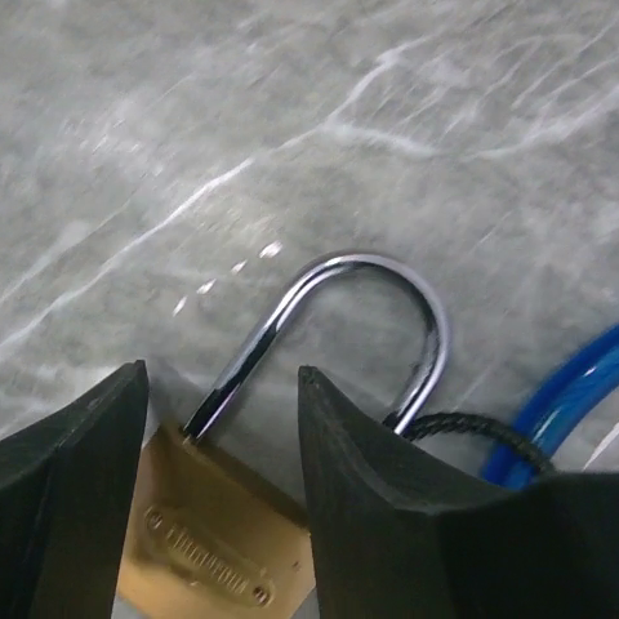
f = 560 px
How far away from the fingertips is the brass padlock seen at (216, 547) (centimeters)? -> 4
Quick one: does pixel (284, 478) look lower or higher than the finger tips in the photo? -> lower
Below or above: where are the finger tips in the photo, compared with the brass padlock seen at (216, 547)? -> above
